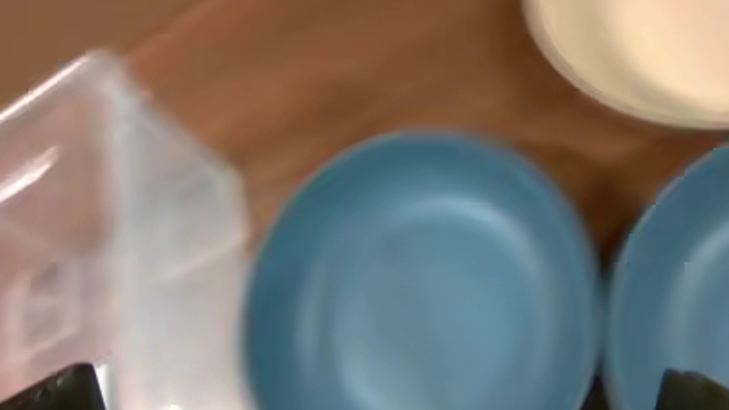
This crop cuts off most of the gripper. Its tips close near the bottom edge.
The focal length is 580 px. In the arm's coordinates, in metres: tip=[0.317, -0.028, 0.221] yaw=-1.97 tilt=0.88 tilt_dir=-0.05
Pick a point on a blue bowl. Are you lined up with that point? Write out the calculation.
Blue bowl: pixel (425, 314)
Where the gripper would land if lowered straight down: (560, 407)
Offset right in the picture ≈ -0.078 m
Offset up in the picture ≈ 0.052 m
Picture right, in the arm's axes = (cos(yaw), sin(yaw)) = (cos(-1.97), sin(-1.97)) = (-0.389, -0.921)
Picture up, in the arm's axes = (-sin(yaw), cos(yaw)) = (0.921, -0.389)
Move = offset right * picture right + offset up * picture up = -0.078 * (-0.389, -0.921) + 0.052 * (0.921, -0.389) = (0.078, 0.052) m
Goal = tip + move = (0.317, -0.028) + (0.078, 0.052) = (0.395, 0.024) m
Distance to move = sqrt(0.078^2 + 0.052^2) = 0.094 m
Lined up (within 0.02 m)? 0.094 >= 0.02, so no
